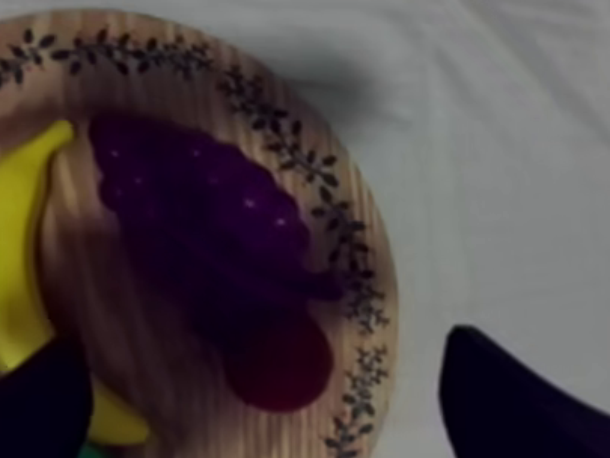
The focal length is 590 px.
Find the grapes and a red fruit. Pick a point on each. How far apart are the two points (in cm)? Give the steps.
Grapes: at (195, 222), depth ≈ 22.8 cm
Red fruit: at (279, 357), depth ≈ 24.7 cm
Difference in the image plane ≈ 6.7 cm
Depth difference = 24.7 - 22.8 = 1.9 cm
Total distance = √(difference in the image plane² + depth difference²) = √(6.7² + 1.9²) = 7.0 cm
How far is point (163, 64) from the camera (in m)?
0.263
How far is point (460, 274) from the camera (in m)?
0.305
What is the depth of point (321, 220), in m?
0.278
